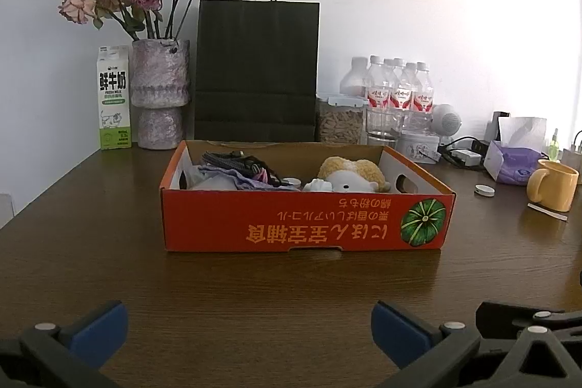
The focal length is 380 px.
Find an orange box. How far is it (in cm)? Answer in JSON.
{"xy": [408, 216], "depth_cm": 40.4}
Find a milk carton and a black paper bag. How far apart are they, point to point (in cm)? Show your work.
Milk carton: pixel (112, 61), depth ≈ 76.4 cm
Black paper bag: pixel (257, 52), depth ≈ 75.0 cm
Offset in the image plane ≈ 31.9 cm
Depth offset = 76.4 - 75.0 = 1.4 cm
Straight-line distance = √(offset in the image plane² + depth offset²) = √(31.9² + 1.4²) = 31.9 cm
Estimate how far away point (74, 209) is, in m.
0.51
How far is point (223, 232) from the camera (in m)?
0.40
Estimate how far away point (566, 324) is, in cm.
10.8
